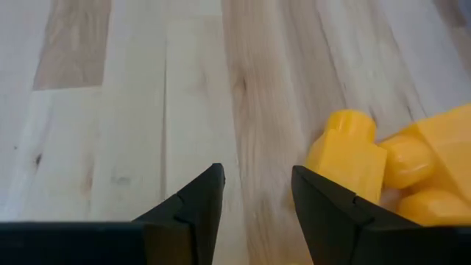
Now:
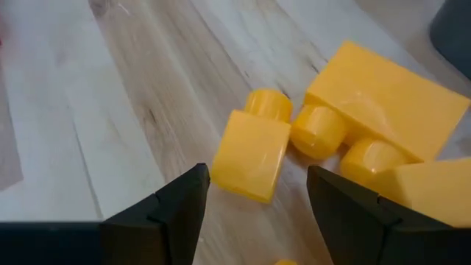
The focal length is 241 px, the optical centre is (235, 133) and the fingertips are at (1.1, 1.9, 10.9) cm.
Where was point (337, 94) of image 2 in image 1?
[437, 136]
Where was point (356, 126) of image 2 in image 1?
[441, 171]
